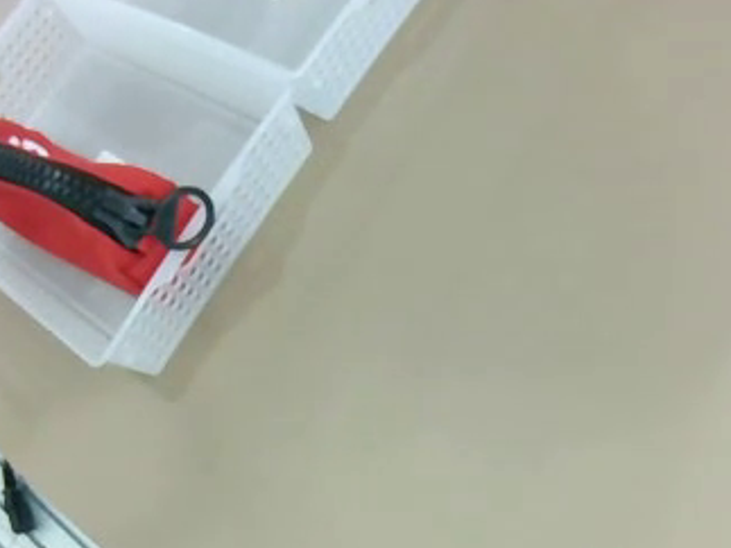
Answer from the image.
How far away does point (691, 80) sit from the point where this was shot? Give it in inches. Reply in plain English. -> Relative to the camera, point (691, 80) sits at a depth of 20.0 in.
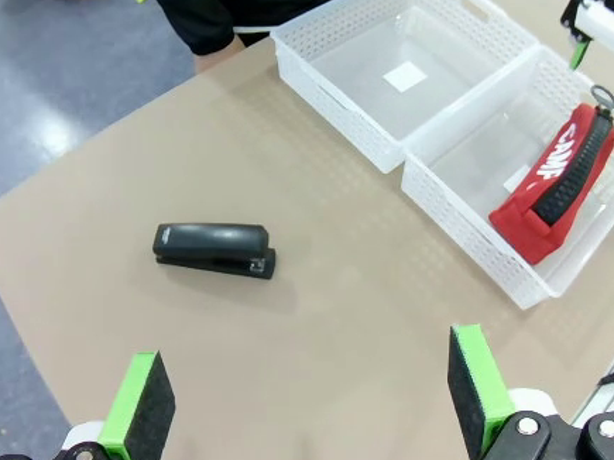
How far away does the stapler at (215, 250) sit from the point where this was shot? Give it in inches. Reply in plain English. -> Relative to the camera, the stapler at (215, 250) sits at a depth of 18.4 in.
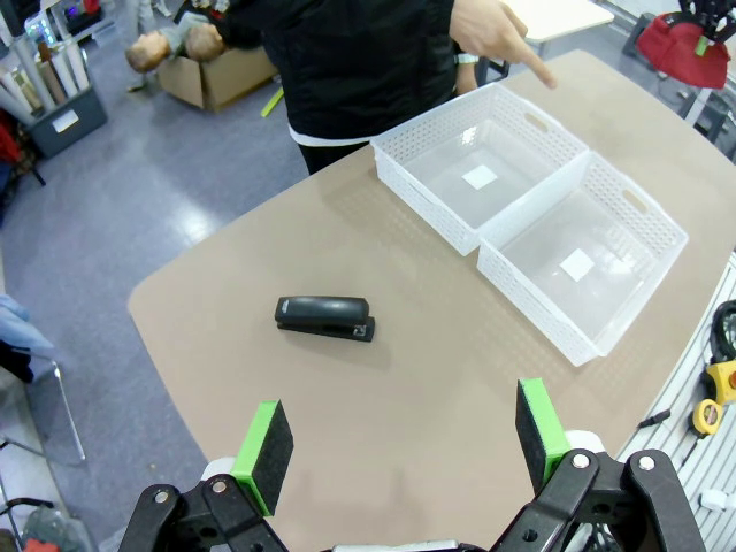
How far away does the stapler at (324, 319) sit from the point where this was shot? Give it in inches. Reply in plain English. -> Relative to the camera, the stapler at (324, 319) sits at a depth of 18.6 in.
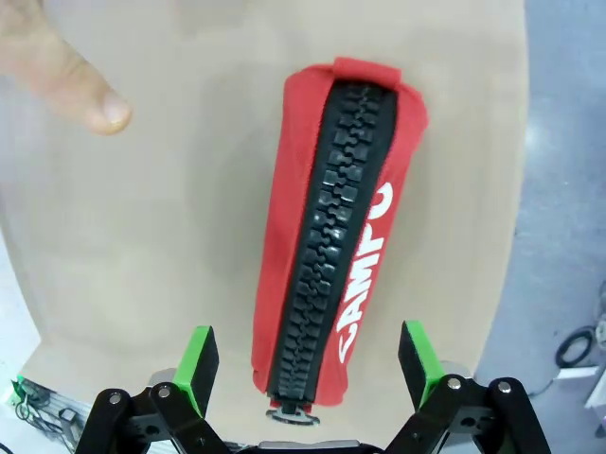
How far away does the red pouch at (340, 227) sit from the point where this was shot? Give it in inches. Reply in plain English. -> Relative to the camera, the red pouch at (340, 227) sits at a depth of 5.1 in.
